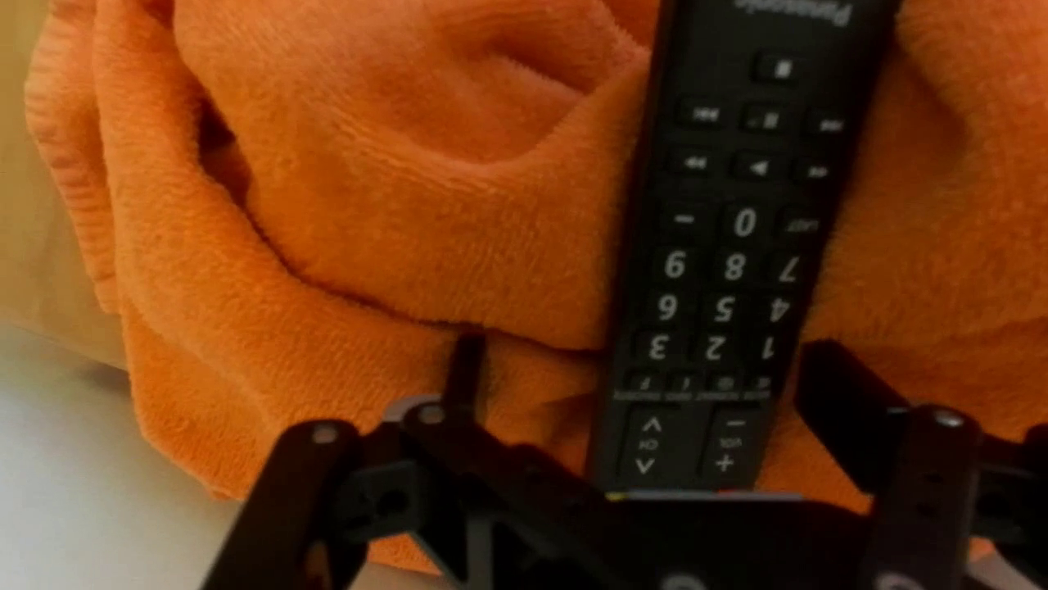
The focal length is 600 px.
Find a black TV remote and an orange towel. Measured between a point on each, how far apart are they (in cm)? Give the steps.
Black TV remote: pixel (765, 64), depth ≈ 11.9 cm
Orange towel: pixel (340, 165), depth ≈ 12.1 cm
Gap in the image plane ≈ 8.7 cm
Depth gap = 12.1 - 11.9 = 0.2 cm
Straight-line distance = sqrt(gap in the image plane^2 + depth gap^2) = sqrt(8.7^2 + 0.2^2) = 8.7 cm
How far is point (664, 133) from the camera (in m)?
0.12
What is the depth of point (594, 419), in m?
0.15
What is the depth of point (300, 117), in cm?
12.2
